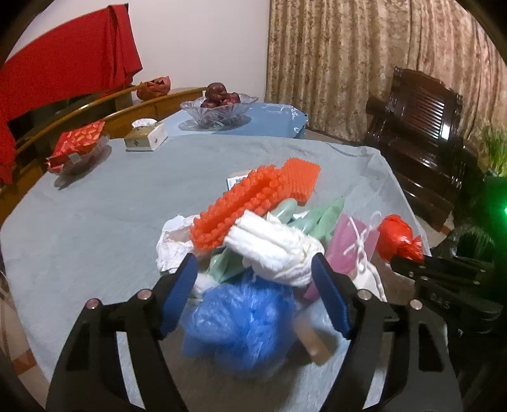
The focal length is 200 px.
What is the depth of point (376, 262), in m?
0.210
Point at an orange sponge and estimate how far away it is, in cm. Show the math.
Pixel: (265, 188)
Opposite edges: (192, 241), (285, 173)
Apparent size = sqrt((285 - 192)^2 + (241 - 173)^2) = 115 px
Real size ≈ 10.5 cm
Depth = focal length * real size / apparent size = 200 * 10.5 / 115 = 18.3 cm
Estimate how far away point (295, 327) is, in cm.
12.3
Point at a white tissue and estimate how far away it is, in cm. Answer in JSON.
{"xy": [279, 252], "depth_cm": 13.6}
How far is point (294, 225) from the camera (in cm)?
19.7
